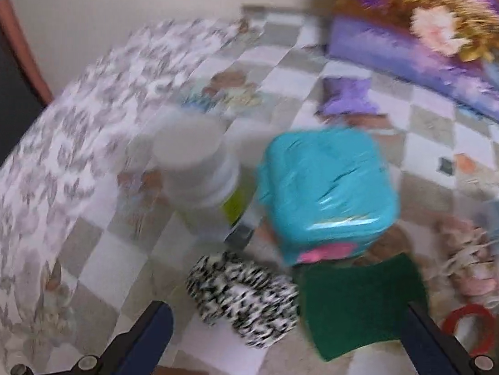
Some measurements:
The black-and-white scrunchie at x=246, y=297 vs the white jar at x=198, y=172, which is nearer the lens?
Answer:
The white jar
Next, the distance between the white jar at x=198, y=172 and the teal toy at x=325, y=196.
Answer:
7.8 cm
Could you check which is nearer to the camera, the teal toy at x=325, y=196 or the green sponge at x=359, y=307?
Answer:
The teal toy
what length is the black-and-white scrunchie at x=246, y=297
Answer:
9.1 cm
